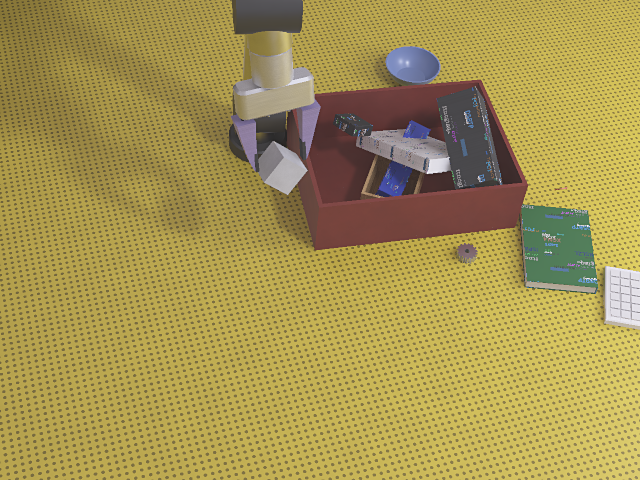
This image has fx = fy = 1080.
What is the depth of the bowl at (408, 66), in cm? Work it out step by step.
Real size ~ 11.8 cm
Edges: (386, 66), (440, 66)
Size in pixels = 440 - 386 = 54 px
Depth = focal length * real size / size in pixels = 1080 * 11.8 / 54 = 236.0 cm
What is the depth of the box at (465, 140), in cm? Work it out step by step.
Real size ~ 8.5 cm
Edges: (446, 145), (491, 135)
Size in pixels = sqrt((491 - 446)**2 + (145 - 135)**2) = 46 px
Depth = focal length * real size / size in pixels = 1080 * 8.5 / 46 = 199.6 cm
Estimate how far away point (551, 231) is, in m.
2.089
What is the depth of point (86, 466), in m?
1.719
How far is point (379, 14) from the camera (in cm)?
252.3
